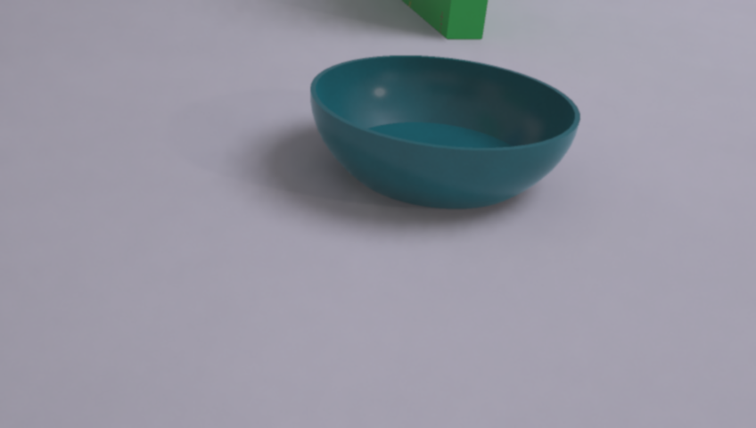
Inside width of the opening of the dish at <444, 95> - 8.4 centimeters
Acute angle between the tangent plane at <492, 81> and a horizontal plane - 80 deg
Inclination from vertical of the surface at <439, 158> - 6 deg
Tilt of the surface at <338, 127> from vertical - 5 deg
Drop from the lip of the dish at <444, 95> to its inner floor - 2.2 centimeters
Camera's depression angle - 28 deg
